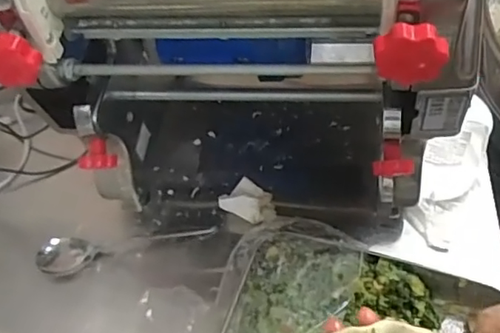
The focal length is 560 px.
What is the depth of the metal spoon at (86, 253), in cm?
60.4
